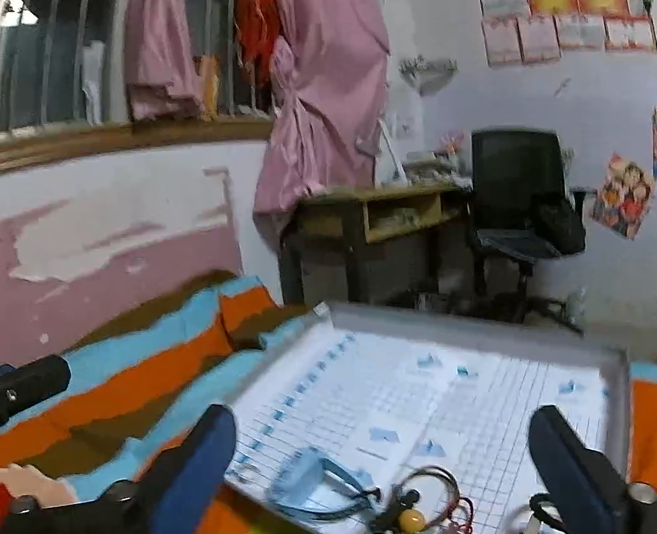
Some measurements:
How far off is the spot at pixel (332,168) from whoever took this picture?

about 154.0 centimeters

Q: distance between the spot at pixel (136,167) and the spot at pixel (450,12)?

about 191.1 centimeters

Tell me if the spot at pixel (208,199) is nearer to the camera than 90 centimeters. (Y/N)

N

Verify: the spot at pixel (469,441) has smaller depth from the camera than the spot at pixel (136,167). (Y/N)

Y

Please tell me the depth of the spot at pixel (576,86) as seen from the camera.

about 152.7 centimeters

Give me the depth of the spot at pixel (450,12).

about 185.3 centimeters

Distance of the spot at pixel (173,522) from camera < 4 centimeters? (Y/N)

N

